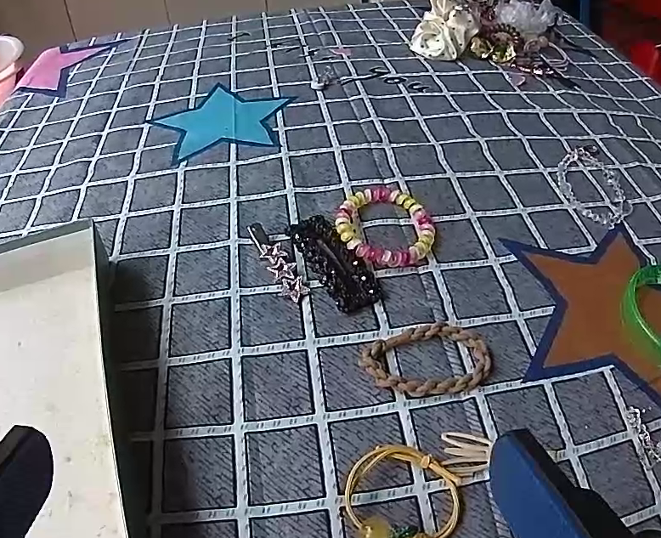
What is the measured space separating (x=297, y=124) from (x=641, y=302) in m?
0.293

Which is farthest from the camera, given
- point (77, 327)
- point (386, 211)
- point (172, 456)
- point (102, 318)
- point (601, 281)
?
point (386, 211)

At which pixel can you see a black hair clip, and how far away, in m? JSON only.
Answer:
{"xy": [341, 263], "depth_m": 0.301}

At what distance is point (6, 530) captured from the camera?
0.070 m

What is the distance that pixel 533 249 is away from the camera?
12.47 inches

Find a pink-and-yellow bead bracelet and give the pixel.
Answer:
(425, 218)

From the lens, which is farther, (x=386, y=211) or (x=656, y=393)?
(x=386, y=211)

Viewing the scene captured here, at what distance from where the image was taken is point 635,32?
4.508 ft

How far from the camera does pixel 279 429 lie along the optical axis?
0.772 feet

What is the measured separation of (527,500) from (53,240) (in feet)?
0.958

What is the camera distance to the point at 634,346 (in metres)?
0.263

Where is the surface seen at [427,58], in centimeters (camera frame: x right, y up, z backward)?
(10.6, 22.0, -51.5)

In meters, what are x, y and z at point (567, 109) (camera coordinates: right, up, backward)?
(0.226, 0.149, -0.443)

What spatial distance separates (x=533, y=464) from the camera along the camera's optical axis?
9.0 centimetres

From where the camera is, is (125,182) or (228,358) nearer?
(228,358)

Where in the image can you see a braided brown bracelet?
(370, 361)

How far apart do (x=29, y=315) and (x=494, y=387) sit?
26.6cm

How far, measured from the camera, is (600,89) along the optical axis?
1.608 feet

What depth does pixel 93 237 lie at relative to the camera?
10.89 inches

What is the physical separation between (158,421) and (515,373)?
180 mm
